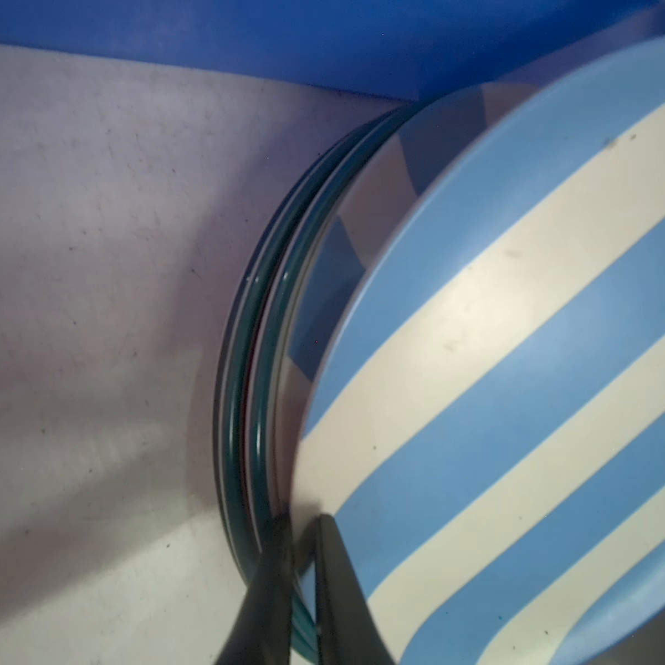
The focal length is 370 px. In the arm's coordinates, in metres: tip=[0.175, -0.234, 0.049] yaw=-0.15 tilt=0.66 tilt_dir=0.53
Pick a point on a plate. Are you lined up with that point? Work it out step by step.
Plate: at (552, 428)
Where the gripper would land if lowered vertically: (238, 477)
Error right in the picture ≈ 0.078 m
Error up in the picture ≈ 0.021 m
Picture right, in the arm's axes = (cos(yaw), sin(yaw)) = (cos(-0.15), sin(-0.15)) = (0.989, -0.149)
Picture up, in the arm's axes = (-sin(yaw), cos(yaw)) = (0.149, 0.989)
Move = error right × picture right + error up × picture up = 0.078 × (0.989, -0.149) + 0.021 × (0.149, 0.989) = (0.080, 0.009) m
Target = tip + move = (0.175, -0.234) + (0.080, 0.009) = (0.255, -0.225) m
Distance to move = √(0.080² + 0.009²) = 0.081 m
Lined up (within 0.02 m)? 0.081 ≥ 0.02, so no
